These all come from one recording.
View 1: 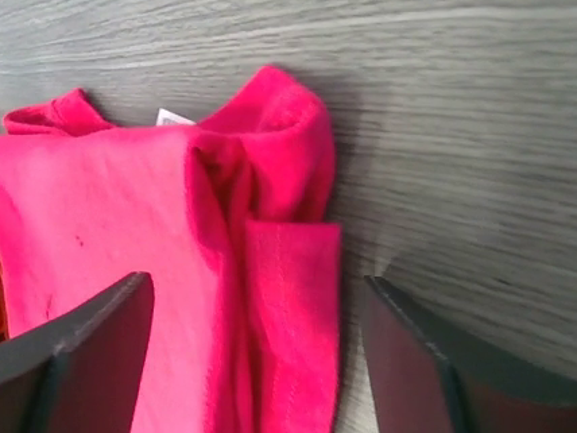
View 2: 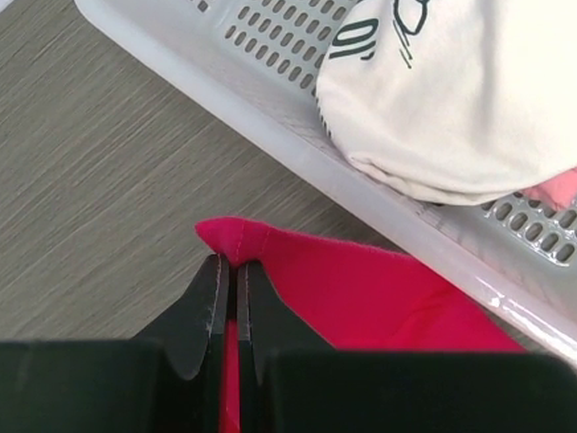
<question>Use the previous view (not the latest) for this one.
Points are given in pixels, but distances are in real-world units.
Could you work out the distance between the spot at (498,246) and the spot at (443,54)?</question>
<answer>Approximately 46 mm.</answer>
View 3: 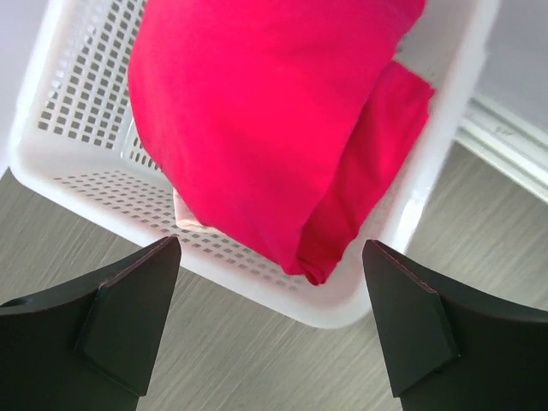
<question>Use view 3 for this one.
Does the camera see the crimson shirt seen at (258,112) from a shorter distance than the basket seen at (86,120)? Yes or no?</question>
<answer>Yes.</answer>
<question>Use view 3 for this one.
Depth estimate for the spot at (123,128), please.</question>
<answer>Approximately 375 mm.</answer>
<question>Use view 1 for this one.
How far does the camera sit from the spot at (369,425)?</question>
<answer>Approximately 162 mm.</answer>
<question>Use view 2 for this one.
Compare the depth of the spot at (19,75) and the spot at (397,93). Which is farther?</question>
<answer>The spot at (19,75).</answer>
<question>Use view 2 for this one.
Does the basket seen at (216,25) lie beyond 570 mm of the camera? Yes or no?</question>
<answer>No.</answer>
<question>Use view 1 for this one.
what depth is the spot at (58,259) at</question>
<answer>Approximately 239 mm.</answer>
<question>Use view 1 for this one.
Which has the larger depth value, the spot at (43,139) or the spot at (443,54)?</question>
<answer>The spot at (43,139).</answer>
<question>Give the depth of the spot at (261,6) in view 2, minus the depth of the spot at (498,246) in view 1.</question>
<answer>220 mm.</answer>
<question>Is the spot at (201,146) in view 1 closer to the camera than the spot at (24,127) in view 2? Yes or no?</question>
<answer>Yes.</answer>
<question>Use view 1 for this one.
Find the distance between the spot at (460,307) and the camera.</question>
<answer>Approximately 134 mm.</answer>
